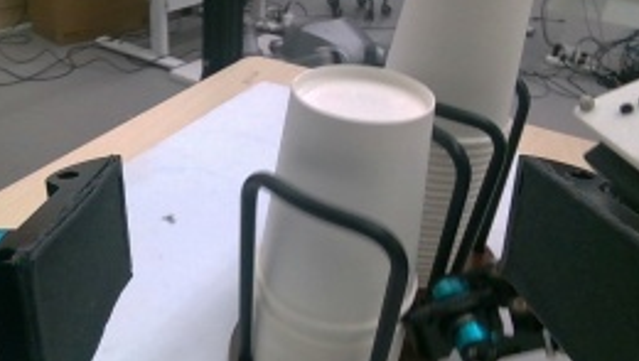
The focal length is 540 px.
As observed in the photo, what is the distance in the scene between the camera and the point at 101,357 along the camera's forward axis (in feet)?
0.875

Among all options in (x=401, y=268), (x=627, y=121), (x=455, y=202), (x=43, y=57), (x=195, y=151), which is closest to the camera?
(x=401, y=268)

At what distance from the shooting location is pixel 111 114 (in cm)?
183.2

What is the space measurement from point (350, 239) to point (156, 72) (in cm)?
215.0

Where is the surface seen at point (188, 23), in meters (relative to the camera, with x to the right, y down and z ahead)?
(-0.665, -0.794, 2.646)

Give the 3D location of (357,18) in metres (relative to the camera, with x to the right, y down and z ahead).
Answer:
(0.217, -0.954, 3.176)

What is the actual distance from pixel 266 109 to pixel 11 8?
2478 millimetres

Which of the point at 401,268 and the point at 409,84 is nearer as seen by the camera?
the point at 401,268

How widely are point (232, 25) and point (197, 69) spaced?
853 millimetres

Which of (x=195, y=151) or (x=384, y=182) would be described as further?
(x=195, y=151)

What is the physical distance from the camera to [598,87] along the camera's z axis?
8.439 feet

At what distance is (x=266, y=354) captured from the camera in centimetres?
24.4

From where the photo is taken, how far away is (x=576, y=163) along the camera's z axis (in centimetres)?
52.2

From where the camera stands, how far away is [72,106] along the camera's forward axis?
6.059 feet

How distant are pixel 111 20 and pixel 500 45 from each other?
2566mm

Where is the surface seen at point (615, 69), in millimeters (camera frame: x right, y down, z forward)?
(1422, -534, 2708)

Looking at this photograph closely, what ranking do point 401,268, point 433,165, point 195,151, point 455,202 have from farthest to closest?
point 195,151
point 433,165
point 455,202
point 401,268

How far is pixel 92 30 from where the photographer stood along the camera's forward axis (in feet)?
7.971

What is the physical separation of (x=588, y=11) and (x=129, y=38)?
2.968 m

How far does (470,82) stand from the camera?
257 mm

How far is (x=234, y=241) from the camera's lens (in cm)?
35.7

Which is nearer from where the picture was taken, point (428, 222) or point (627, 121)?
point (627, 121)

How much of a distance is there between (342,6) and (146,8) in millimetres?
1279
